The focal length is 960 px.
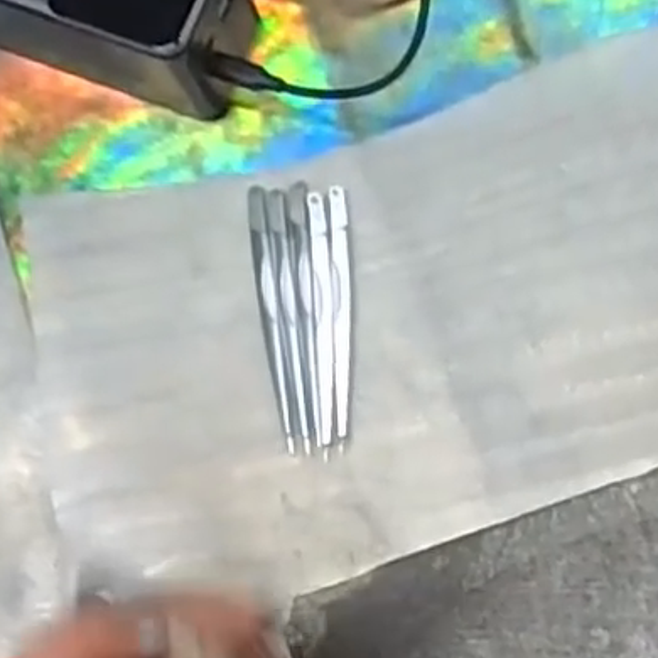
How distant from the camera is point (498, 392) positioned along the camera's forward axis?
0.37m

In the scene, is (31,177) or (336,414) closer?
(336,414)

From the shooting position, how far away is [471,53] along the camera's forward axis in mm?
426

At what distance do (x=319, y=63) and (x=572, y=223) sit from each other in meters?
0.13

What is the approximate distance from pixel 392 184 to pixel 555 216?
70mm

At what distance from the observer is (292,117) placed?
1.404 feet

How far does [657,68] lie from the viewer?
0.38 m

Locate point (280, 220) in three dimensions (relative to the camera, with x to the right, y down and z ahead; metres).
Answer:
(-0.017, -0.043, 0.411)

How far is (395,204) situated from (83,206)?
0.12m

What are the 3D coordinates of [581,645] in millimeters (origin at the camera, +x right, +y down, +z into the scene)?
(81, 101, 289)

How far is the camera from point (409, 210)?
1.320 feet

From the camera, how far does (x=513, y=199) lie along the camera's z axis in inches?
15.24

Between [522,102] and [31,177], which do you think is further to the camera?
[31,177]

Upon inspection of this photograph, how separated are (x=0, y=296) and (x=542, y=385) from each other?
223 mm

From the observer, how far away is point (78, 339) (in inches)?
15.92

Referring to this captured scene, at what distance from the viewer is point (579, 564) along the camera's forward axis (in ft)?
0.97

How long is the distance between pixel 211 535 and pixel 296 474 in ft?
0.13

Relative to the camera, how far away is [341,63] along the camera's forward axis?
1.416ft

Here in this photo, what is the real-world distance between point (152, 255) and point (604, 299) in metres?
0.18

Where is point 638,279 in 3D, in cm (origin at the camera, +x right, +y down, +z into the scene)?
(12.1, -2.0, 36.7)
